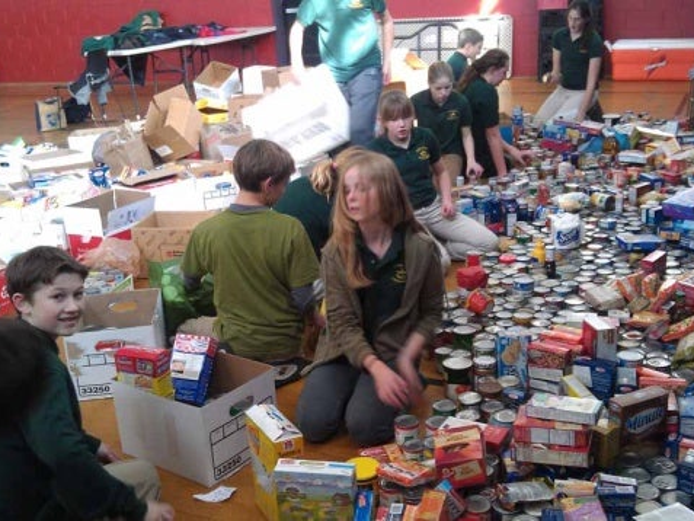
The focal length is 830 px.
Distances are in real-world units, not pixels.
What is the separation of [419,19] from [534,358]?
8992 mm

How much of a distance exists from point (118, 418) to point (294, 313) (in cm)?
81

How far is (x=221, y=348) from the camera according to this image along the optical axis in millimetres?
3346

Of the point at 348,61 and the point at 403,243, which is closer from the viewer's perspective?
the point at 403,243

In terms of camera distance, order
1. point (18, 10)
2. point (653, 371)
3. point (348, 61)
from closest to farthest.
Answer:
point (653, 371) → point (348, 61) → point (18, 10)

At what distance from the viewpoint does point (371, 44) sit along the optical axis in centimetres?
550

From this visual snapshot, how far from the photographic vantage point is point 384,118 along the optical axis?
4256mm

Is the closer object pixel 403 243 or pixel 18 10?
pixel 403 243

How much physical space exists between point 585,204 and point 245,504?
10.3 feet

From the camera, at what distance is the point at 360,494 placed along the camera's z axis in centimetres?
243

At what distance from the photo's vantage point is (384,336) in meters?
3.05

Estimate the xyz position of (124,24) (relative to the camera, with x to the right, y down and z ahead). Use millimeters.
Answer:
(-3400, -3612, 12691)

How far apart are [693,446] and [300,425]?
133cm

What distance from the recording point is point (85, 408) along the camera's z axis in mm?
3438

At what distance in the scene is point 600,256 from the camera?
419cm

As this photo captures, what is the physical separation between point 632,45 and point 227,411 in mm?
8806

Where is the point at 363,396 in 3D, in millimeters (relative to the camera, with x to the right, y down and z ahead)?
(58, 492, 3000)

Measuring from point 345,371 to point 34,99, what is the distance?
10865mm

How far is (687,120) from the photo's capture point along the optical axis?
22.8 ft

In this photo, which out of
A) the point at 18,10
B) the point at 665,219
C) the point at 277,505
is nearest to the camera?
the point at 277,505

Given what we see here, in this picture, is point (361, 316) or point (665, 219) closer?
point (361, 316)

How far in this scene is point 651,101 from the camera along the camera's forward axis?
28.3 feet

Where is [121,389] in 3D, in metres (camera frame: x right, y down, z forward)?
(-0.79, 0.45, 2.92)
